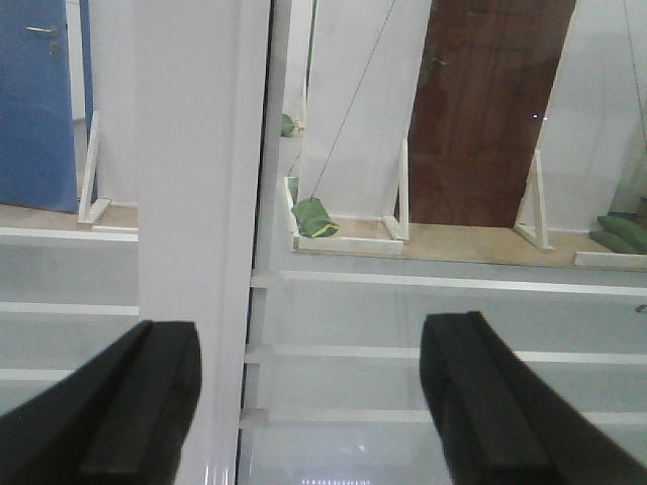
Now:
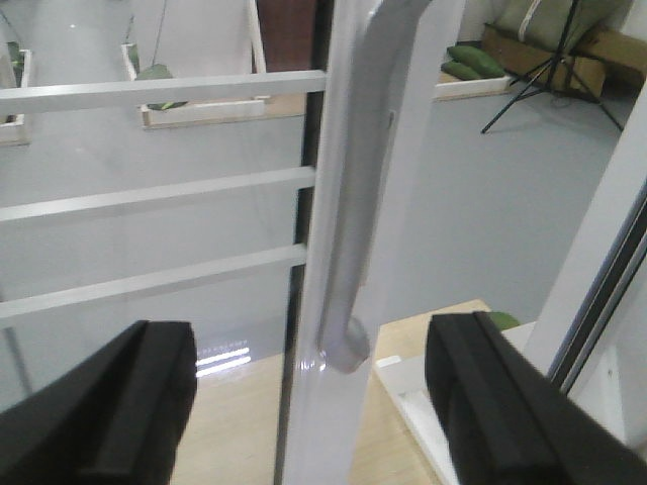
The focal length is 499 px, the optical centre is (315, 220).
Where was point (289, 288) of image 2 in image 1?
hidden
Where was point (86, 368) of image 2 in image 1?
on the gripper
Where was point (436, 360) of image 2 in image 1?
on the gripper
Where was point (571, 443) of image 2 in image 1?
on the gripper
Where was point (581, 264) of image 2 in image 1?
out of view
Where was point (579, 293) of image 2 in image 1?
out of view
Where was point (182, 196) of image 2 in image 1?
[412, 358]
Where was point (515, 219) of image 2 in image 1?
out of view
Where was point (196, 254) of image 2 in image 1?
[410, 405]
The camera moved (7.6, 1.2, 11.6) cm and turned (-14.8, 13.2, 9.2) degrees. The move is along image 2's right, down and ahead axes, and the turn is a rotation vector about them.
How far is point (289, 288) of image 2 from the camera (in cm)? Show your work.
Match in image 1: hidden, so can't triangulate
Depth ≈ 40.1 cm
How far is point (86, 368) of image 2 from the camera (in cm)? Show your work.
Match in image 1: it moves with the camera, so can't triangulate
Depth ≈ 9.7 cm
